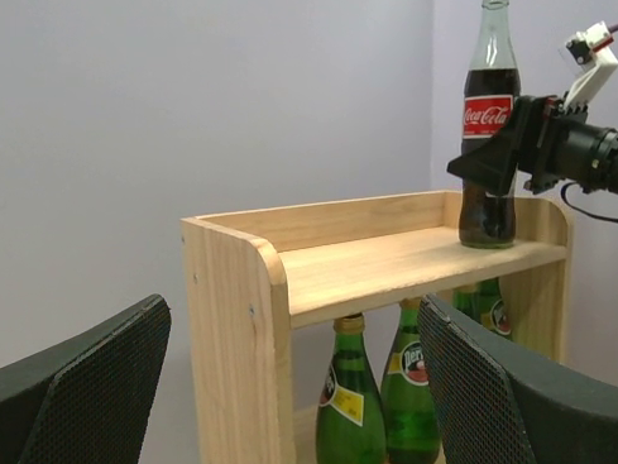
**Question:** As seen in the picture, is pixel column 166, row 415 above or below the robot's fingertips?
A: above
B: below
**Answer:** B: below

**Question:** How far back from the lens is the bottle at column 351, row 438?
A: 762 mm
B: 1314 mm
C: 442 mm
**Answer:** C: 442 mm

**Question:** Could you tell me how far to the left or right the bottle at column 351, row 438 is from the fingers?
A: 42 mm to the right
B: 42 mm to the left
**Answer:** A: 42 mm to the right

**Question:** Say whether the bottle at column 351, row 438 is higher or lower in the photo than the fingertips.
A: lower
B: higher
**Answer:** A: lower

